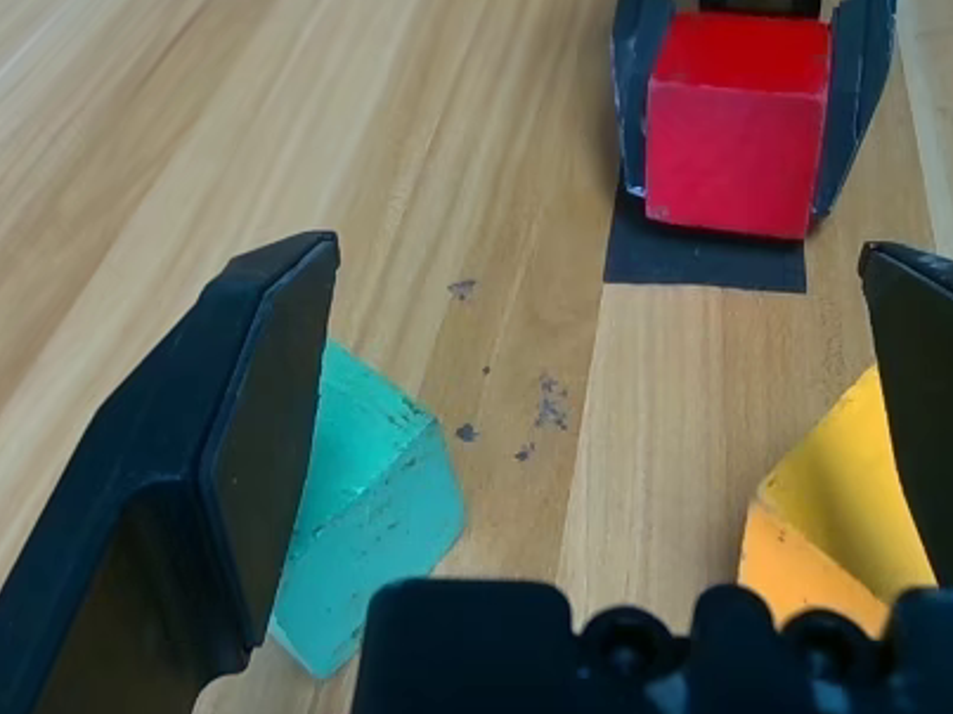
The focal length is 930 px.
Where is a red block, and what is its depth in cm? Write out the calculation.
Pixel: (736, 107)
Opposite edges: (722, 231), (747, 17)
Size in pixels = √((747 − 722)² + (231 − 17)²) = 215 px
Physical size ≈ 5.2 cm
Depth = focal length × physical size ÷ size in pixels = 930 × 5.2 ÷ 215 = 22.5 cm
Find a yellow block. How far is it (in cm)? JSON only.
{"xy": [831, 533], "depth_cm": 13.7}
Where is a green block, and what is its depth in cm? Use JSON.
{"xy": [379, 514], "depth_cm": 15.7}
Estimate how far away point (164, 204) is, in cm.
26.8
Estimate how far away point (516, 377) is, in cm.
21.3
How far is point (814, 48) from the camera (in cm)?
21.6
